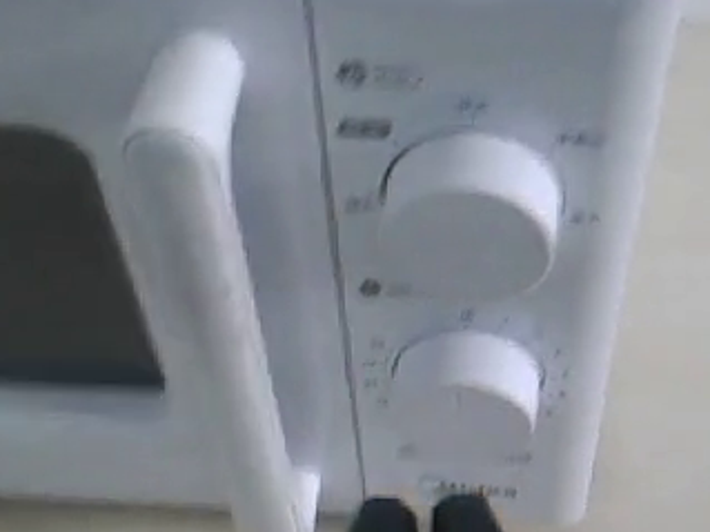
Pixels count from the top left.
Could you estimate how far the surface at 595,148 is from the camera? 26.1 cm
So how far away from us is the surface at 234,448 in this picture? 32.1 cm
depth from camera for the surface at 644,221 53.7 cm
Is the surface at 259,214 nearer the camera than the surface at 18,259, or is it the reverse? the surface at 259,214
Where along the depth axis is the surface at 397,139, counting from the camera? 26.7 cm
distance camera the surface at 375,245 29.8 cm
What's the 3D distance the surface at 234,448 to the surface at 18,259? 8.8 cm
